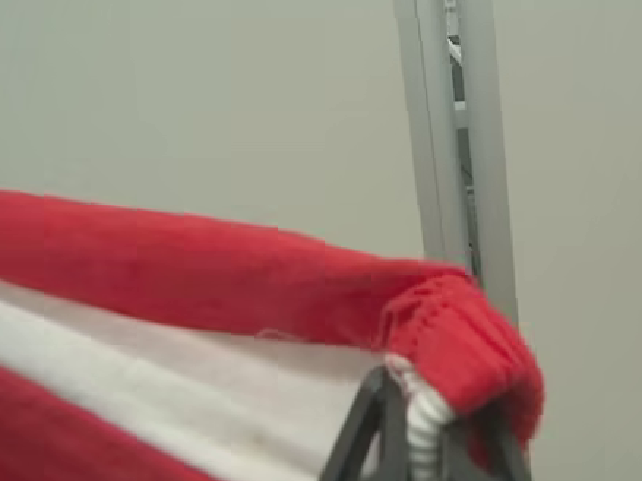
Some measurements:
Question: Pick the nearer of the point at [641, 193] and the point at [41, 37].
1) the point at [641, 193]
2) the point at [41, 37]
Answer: 1

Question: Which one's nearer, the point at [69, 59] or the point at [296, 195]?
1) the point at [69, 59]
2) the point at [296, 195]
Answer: 2

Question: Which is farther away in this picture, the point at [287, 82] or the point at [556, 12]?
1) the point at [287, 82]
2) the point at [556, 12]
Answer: 1

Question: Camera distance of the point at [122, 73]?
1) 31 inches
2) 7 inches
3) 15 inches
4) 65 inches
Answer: 1

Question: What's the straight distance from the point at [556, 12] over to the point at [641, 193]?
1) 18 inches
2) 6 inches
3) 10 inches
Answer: 2

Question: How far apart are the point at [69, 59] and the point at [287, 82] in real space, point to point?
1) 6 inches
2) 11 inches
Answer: 2

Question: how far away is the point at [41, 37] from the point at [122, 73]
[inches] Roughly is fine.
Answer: 5 inches.

